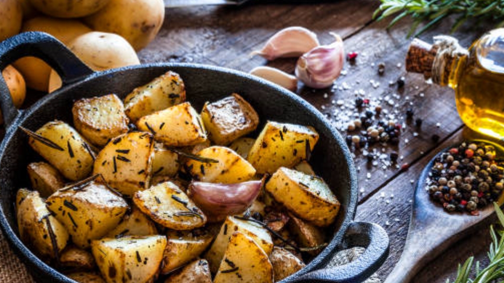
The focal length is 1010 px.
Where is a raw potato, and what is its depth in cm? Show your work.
Position in the image: (98, 53)
Endpoints: (51, 70), (130, 45)
Apparent size = √((130 - 51)² + (70 - 45)²) = 83 px
Real size ≈ 5.0 cm
Depth = focal length · real size / apparent size = 1010 · 5.0 / 83 = 60.8 cm
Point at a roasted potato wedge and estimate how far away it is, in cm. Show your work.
Position in the image: (87, 210)
Endpoints: (49, 209), (125, 211)
Apparent size = √((125 - 49)² + (211 - 209)²) = 76 px
Real size ≈ 3.7 cm
Depth = focal length · real size / apparent size = 1010 · 3.7 / 76 = 49.2 cm
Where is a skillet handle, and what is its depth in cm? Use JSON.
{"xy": [349, 268], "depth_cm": 45.8}
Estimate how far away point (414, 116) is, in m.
0.653
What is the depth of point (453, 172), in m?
0.596
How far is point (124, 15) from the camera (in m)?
0.647
